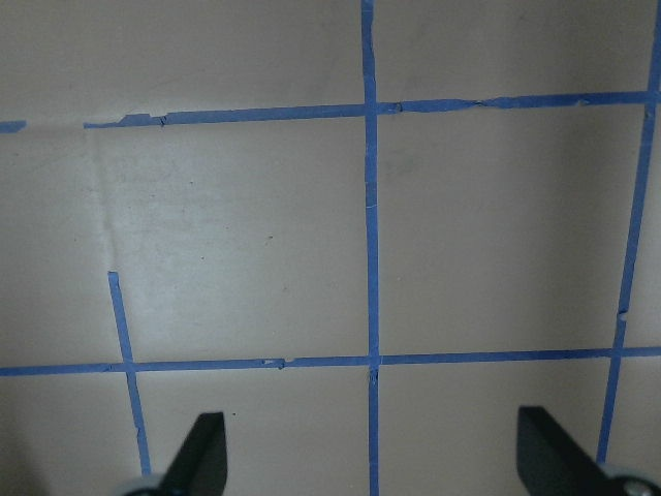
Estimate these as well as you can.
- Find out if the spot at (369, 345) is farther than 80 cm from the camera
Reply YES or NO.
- NO
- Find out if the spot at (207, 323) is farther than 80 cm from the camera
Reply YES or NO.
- NO
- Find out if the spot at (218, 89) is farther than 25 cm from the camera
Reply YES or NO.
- YES
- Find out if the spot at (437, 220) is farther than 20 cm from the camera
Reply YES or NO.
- YES
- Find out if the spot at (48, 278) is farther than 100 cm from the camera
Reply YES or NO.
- NO
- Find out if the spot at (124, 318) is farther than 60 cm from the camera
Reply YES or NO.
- NO
